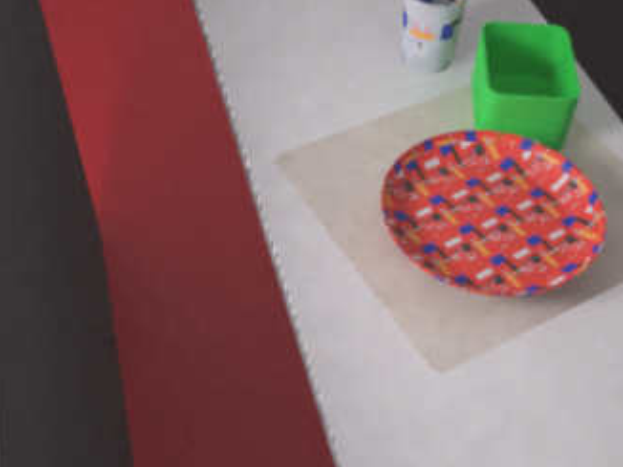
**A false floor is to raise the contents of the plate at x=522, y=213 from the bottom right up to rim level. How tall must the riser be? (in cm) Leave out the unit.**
3.0

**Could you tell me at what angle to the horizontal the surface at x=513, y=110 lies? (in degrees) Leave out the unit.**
90

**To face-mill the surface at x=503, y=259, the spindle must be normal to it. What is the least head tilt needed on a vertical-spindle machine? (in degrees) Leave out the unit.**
0

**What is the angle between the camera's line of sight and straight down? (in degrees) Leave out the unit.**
42

